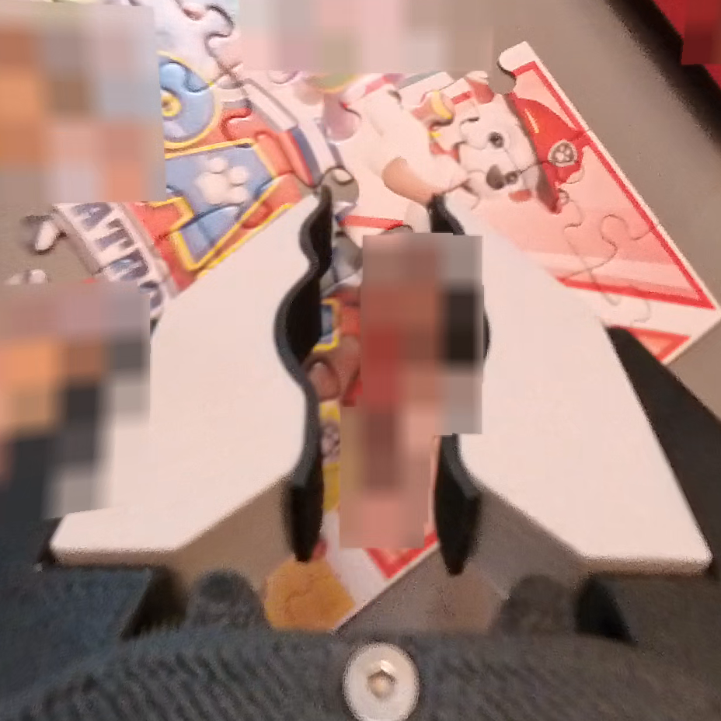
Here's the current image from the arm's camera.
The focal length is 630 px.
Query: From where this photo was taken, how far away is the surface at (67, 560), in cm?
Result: About 6.9 cm from the camera.
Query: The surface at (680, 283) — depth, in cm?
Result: About 20.5 cm.
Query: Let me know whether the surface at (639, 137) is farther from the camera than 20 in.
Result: no
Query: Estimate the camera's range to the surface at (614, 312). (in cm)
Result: I'd estimate 20.1 cm.
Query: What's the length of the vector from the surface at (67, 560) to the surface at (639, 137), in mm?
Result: Estimated: 216 mm.
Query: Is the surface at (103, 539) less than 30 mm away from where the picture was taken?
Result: no
